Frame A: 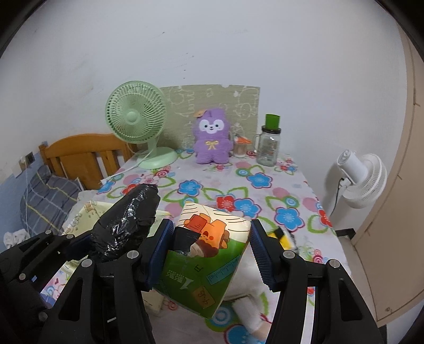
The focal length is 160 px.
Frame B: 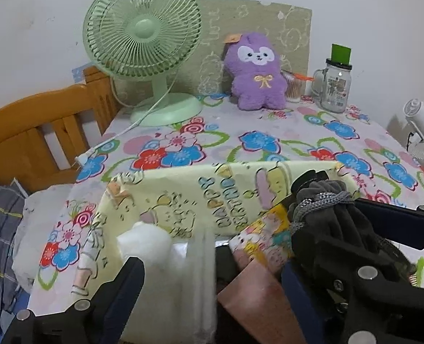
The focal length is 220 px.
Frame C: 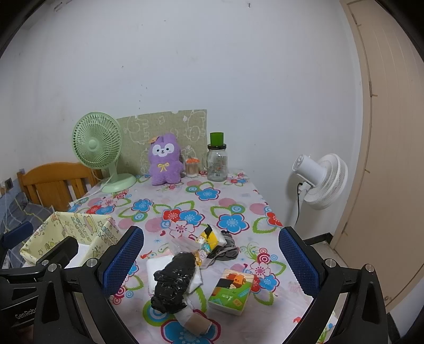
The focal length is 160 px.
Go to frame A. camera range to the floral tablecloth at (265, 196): 439mm.
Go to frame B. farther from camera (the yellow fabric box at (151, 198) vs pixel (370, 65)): Pixel (370, 65).
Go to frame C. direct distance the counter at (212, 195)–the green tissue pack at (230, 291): 357mm.
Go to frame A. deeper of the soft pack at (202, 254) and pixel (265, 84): Pixel (265, 84).
